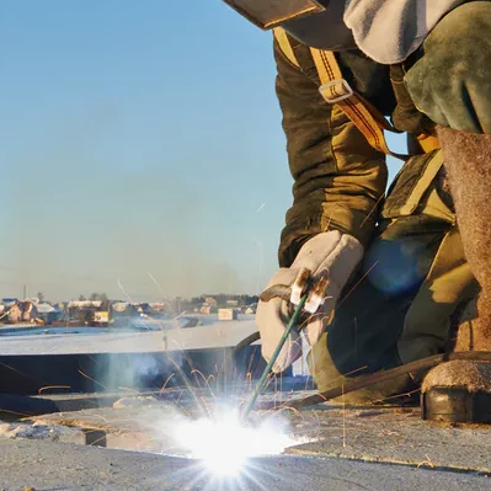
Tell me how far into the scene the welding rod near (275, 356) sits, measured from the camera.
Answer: 150.6cm
